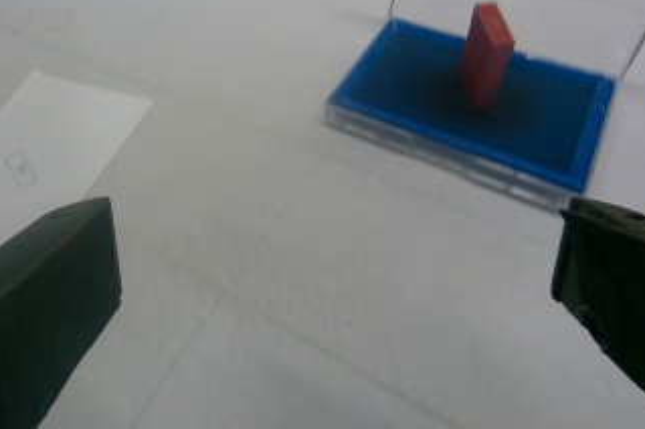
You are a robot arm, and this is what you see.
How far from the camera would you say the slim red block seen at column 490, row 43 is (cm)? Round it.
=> It's about 21 centimetres away.
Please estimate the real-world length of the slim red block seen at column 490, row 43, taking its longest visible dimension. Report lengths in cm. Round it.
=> Best guess, 5 centimetres.
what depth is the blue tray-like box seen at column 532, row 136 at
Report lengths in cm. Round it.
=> Depth: 22 centimetres.
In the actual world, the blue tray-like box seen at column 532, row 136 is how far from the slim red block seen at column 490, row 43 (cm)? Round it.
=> Just about 5 centimetres.
